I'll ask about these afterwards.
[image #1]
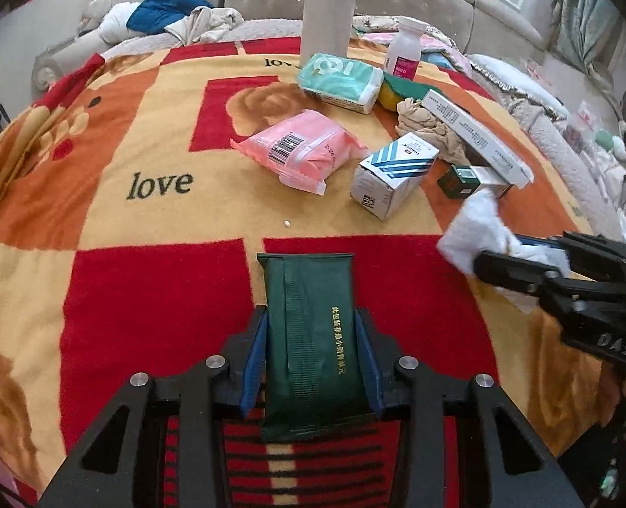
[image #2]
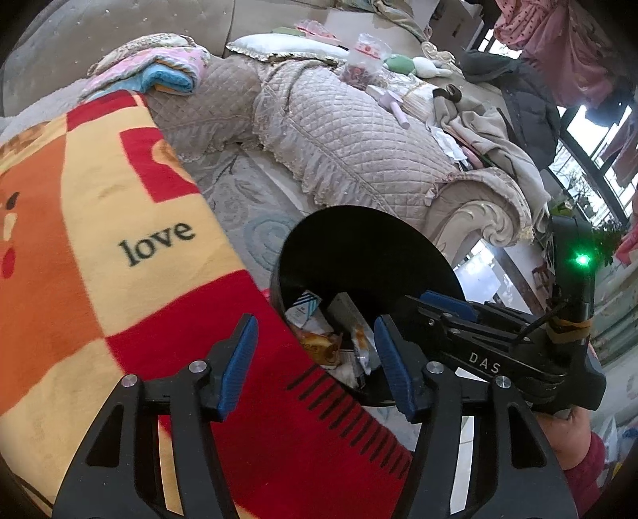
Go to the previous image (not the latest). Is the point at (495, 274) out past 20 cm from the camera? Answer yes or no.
no
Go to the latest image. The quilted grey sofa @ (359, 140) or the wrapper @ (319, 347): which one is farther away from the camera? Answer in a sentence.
Looking at the quilted grey sofa @ (359, 140) and the wrapper @ (319, 347), the one further back is the quilted grey sofa.
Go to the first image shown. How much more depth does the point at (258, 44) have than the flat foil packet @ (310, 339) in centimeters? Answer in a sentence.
The distance from the camera to the point at (258, 44) exceeds that to the flat foil packet @ (310, 339) by 24.1 cm.
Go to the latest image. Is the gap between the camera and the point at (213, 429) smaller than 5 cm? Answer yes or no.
no
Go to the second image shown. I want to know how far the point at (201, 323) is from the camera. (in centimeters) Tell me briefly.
The depth of the point at (201, 323) is 13.0 cm.
